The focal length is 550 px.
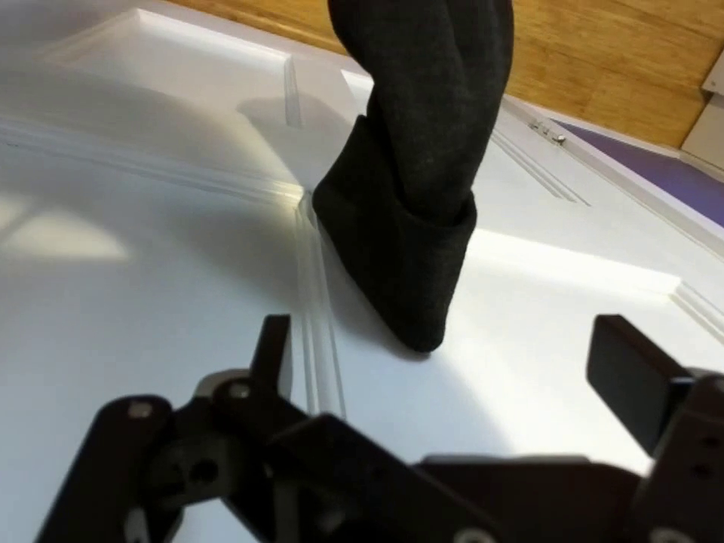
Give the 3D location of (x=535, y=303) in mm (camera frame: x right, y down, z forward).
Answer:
(134, 25, 434)

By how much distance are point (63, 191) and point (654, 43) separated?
4.865ft

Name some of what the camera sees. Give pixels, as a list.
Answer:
- head sock [413,188]

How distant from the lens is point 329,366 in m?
0.290

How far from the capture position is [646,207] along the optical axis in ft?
2.558

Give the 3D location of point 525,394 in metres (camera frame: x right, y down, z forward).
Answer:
(0.094, 0.071, 0.322)

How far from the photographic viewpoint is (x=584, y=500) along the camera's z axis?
0.088 m

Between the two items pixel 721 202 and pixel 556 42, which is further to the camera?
pixel 556 42

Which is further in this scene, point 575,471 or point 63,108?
point 63,108

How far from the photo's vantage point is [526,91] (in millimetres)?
1437

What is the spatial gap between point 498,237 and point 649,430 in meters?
0.377

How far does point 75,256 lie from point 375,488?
284 mm

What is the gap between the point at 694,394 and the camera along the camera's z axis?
4.57 inches

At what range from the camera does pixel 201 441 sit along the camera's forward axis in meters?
0.109

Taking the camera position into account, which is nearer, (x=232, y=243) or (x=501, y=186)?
(x=232, y=243)

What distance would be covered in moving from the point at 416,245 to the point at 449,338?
8.3 cm

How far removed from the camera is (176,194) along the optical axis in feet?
1.371

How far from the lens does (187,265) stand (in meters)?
0.336
